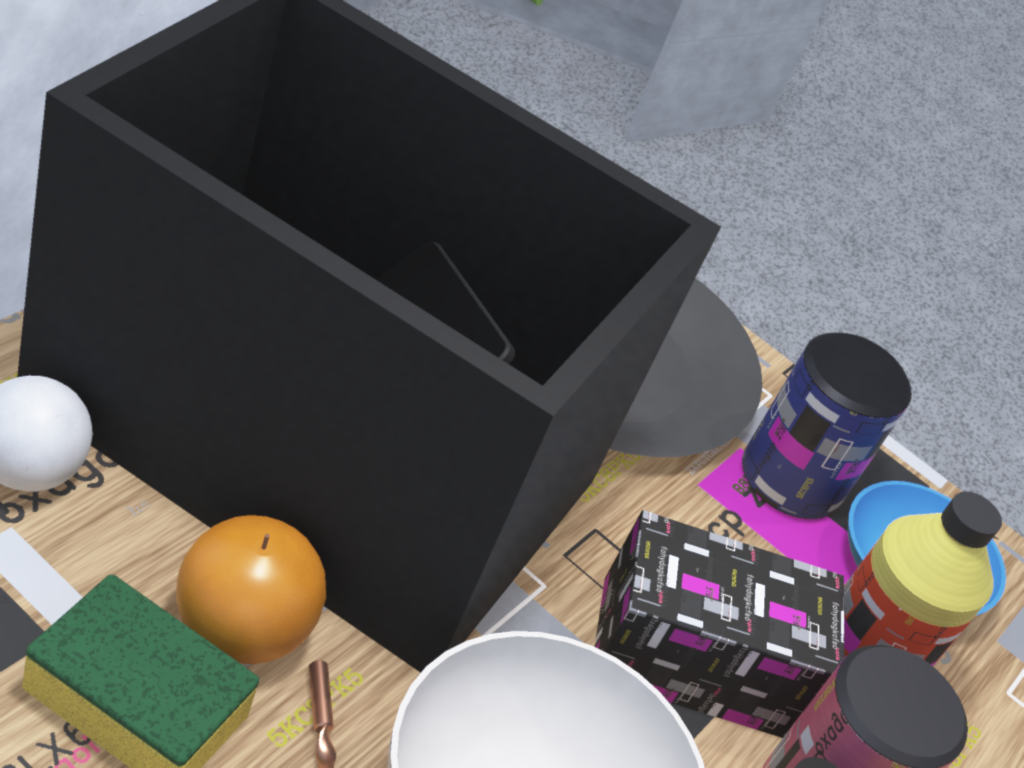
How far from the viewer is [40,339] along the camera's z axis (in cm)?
86.9

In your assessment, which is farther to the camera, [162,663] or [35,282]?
[35,282]

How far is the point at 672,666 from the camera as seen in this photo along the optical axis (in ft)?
2.85

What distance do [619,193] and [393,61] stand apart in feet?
0.50

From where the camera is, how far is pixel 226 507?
86.4 cm

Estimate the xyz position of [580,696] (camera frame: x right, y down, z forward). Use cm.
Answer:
(3.7, 16.8, 82.8)

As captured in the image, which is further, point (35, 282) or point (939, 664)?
point (939, 664)

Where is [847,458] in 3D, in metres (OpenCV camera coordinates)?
(0.214, 0.047, 0.983)

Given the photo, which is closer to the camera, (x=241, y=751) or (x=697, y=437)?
(x=241, y=751)

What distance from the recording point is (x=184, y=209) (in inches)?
29.73

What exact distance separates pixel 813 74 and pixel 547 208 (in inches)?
98.01

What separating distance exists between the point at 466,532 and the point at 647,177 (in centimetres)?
208.3

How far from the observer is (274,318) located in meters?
0.76

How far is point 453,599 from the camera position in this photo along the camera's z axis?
0.81m

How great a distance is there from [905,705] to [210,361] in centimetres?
40.1

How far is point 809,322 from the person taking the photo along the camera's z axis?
263.2cm

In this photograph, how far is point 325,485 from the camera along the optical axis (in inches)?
31.95
